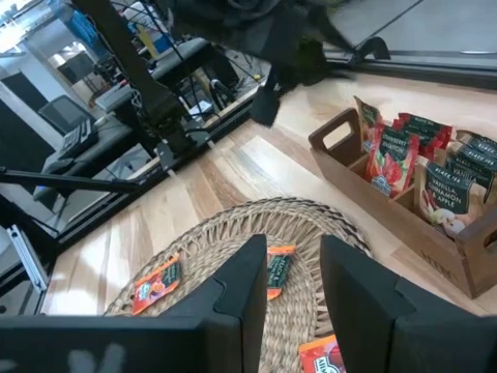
left or right of the gripper, the wooden tray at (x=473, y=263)?
Answer:
right
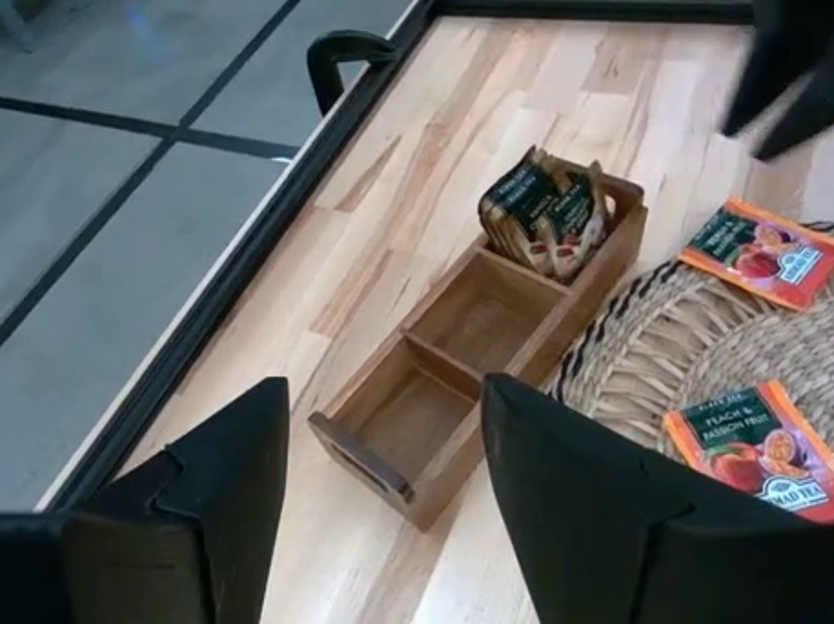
left or right of the gripper, the orange sachet at (x=751, y=248)?
Answer:
right
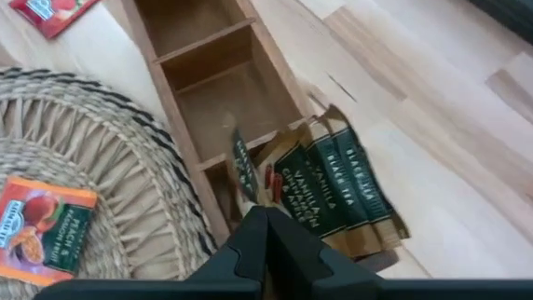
left or right of the gripper, the red strawberry tea sachet at (x=51, y=10)?
Answer:
left
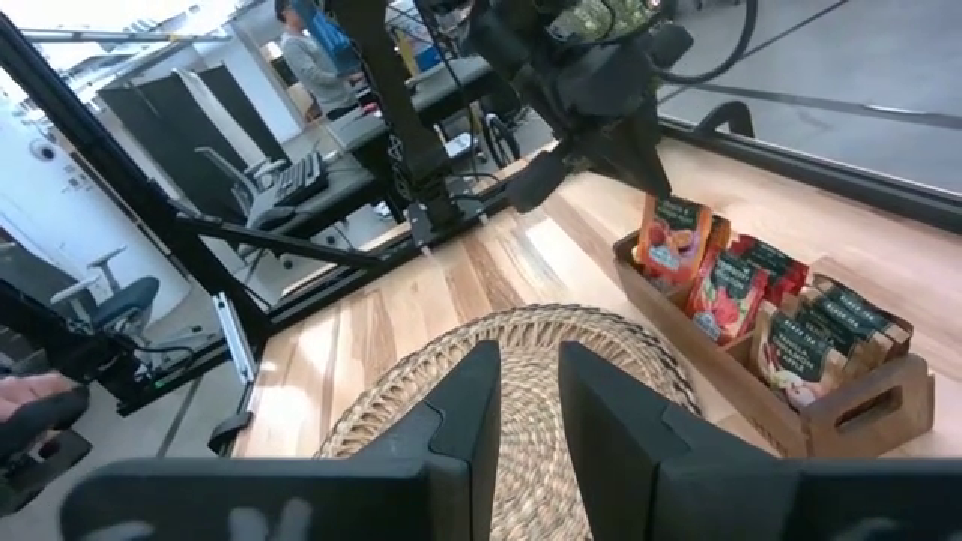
left or right of the gripper, the wooden tray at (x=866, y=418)?
Answer:
right
